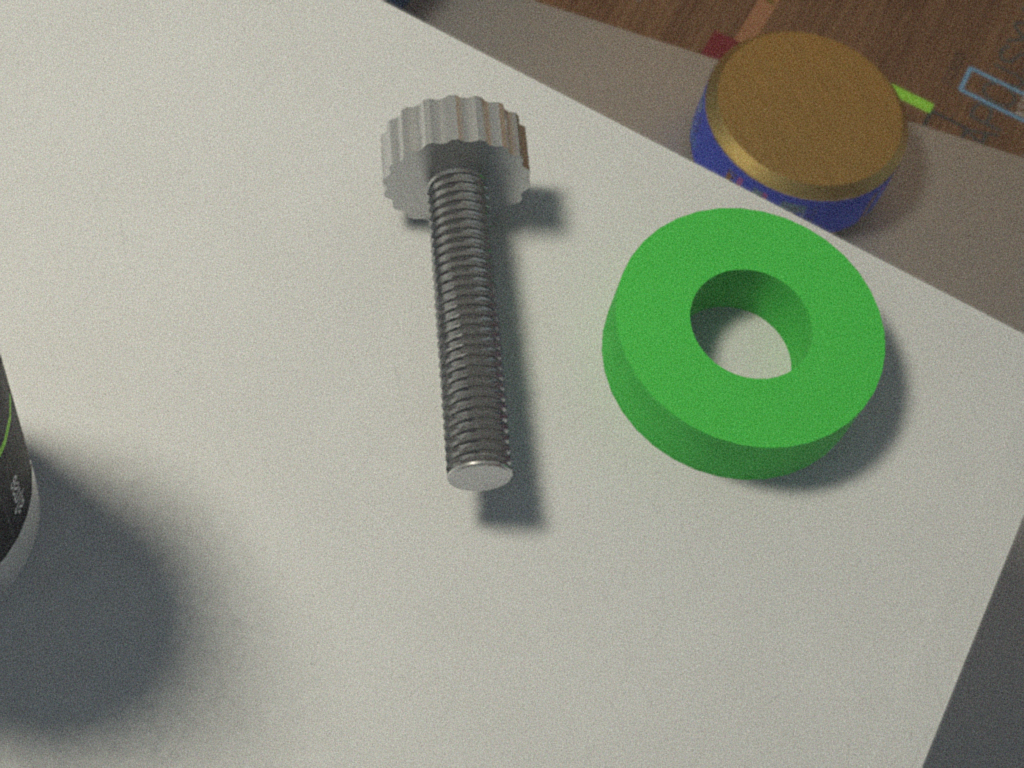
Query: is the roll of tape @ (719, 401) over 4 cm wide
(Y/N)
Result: Y.
